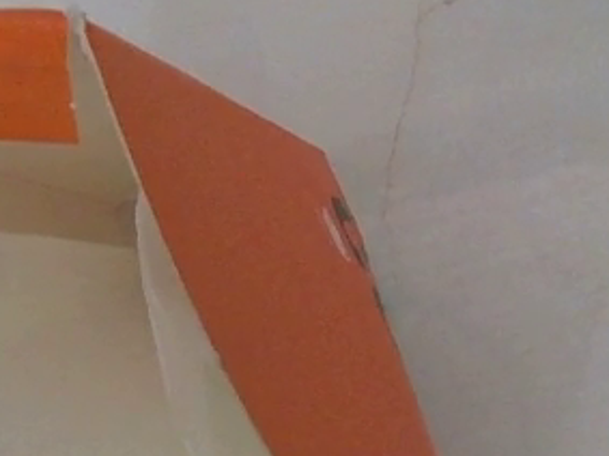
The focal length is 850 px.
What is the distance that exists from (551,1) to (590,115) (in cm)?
2.8

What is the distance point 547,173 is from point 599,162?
0.012 m

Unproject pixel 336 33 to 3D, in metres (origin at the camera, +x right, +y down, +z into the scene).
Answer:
(0.007, -0.046, 0.208)

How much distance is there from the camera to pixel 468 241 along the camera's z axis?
20.1 cm

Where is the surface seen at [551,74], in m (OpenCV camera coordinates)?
(0.056, -0.035, 0.206)

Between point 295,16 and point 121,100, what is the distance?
0.139 meters

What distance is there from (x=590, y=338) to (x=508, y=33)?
2.87 inches

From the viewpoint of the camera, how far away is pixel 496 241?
201mm

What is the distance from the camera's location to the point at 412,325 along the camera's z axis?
0.651 ft

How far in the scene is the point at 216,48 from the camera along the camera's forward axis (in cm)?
20.8

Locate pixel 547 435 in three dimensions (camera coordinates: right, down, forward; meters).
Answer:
(0.054, 0.047, 0.195)

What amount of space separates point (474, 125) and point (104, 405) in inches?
4.31

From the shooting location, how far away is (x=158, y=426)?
0.199 meters

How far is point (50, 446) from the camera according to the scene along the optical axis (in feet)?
0.643

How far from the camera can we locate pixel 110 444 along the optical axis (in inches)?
7.77

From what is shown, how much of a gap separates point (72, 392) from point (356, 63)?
0.341 ft

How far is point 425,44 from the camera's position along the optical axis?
20.7 cm

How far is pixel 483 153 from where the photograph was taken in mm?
204
